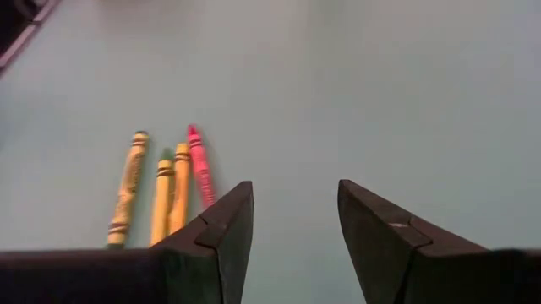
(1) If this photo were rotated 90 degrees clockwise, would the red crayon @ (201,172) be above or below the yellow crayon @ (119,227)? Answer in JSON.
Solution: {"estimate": "below"}
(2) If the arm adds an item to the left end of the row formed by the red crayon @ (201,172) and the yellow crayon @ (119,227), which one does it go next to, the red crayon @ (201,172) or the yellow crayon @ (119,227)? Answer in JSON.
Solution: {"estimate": "the yellow crayon"}
